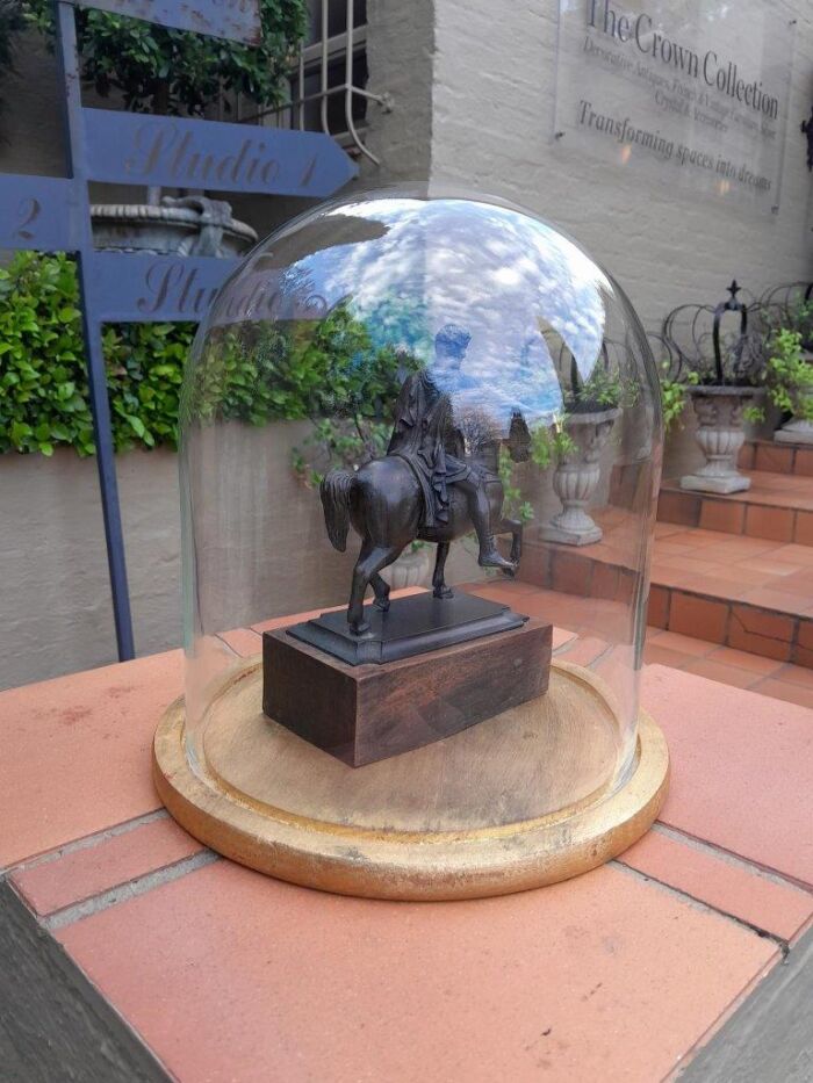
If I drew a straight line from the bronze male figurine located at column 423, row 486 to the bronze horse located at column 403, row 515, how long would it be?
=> 0.022 m
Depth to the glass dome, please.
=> 0.694 m
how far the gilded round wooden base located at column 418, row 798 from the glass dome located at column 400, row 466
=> 0.193 m
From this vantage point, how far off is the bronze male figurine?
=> 0.698 m
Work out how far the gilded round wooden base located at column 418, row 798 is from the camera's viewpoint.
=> 0.667 m
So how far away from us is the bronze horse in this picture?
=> 0.692 m
